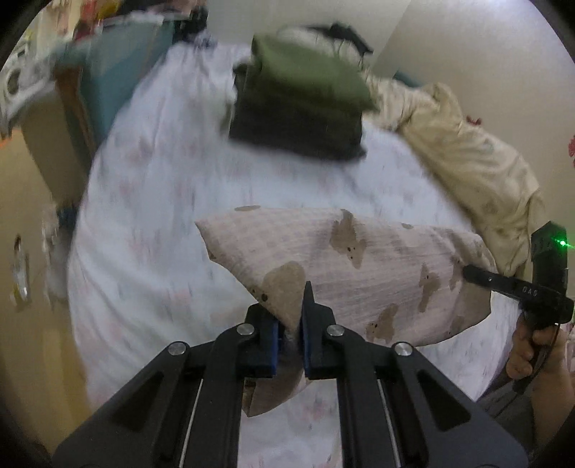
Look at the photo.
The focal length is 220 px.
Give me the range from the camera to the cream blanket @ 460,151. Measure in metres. 0.548 metres.
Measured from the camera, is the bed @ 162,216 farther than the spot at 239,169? no
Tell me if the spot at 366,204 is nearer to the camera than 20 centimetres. no
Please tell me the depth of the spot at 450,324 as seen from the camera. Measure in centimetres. Maybe 18.9 centimetres.
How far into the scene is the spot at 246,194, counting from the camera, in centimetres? Around 35.6 centimetres.
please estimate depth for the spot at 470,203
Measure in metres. Looks like 0.572 metres.
